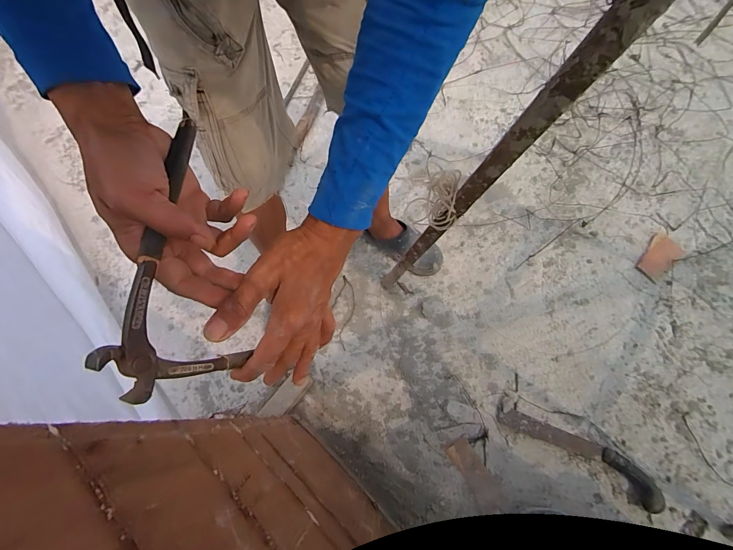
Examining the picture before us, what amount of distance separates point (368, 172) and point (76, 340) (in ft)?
3.295

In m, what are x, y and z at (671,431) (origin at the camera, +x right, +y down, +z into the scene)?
(0.722, 0.371, 0.791)

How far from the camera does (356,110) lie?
0.804ft

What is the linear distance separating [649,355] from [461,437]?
53.1 cm

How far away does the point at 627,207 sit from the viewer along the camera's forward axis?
1001 mm

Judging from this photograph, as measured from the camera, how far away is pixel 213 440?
376 mm

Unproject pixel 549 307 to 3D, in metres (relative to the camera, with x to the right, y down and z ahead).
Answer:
(0.498, 0.088, 0.909)

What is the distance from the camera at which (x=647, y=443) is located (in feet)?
2.588

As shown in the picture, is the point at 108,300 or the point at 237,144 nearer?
the point at 237,144

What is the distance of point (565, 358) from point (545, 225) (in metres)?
0.389

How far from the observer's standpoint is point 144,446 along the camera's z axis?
0.271 m

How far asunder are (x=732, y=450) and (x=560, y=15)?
1533 millimetres

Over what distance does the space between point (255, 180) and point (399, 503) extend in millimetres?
752

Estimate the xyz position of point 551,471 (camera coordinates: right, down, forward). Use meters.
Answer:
(0.433, 0.461, 0.783)

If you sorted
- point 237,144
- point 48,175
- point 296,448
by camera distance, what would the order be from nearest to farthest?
point 237,144, point 296,448, point 48,175

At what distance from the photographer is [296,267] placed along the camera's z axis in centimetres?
27.8

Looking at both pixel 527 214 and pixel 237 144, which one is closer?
pixel 237 144

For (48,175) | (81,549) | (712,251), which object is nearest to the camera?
(81,549)

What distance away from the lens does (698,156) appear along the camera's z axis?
1.038 m

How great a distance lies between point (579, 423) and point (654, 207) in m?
0.694

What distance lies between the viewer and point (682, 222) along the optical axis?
982mm

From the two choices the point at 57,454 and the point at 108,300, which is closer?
the point at 57,454

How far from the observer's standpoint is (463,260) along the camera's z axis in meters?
0.973
